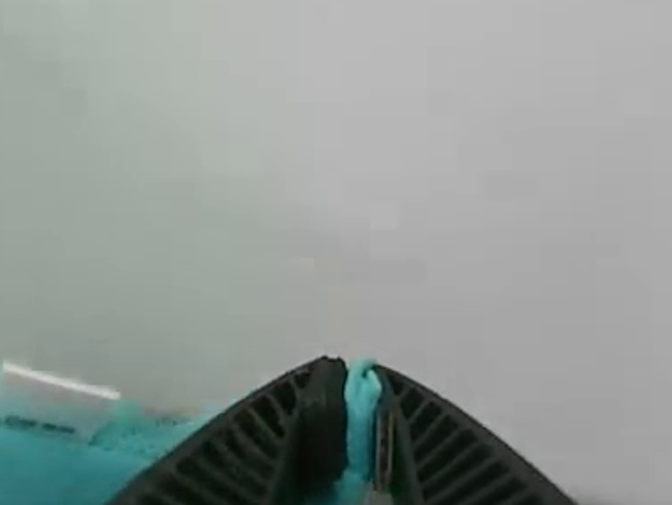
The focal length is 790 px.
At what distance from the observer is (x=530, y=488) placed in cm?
9.5

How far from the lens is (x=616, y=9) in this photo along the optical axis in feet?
1.01

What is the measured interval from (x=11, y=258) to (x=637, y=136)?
315mm

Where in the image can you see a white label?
[50, 394]

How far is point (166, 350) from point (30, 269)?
0.271 ft

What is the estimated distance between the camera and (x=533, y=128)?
1.128ft

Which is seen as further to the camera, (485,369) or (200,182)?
(485,369)

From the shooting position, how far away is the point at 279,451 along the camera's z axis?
0.11 metres

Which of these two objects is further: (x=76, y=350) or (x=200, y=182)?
(x=76, y=350)

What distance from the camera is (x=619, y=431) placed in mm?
448

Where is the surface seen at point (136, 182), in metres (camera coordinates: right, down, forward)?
(-0.094, -0.033, 0.387)

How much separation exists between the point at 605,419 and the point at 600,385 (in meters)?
0.03

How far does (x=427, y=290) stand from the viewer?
16.08 inches

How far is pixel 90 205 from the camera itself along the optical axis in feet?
1.31

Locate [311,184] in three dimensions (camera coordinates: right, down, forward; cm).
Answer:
(-1.2, -3.2, 37.6)

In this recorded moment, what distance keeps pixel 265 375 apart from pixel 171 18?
211 millimetres

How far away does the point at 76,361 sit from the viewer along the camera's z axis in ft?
1.54

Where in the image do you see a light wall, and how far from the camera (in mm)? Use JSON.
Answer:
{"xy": [540, 71], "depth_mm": 328}

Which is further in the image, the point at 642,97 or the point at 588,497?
the point at 588,497
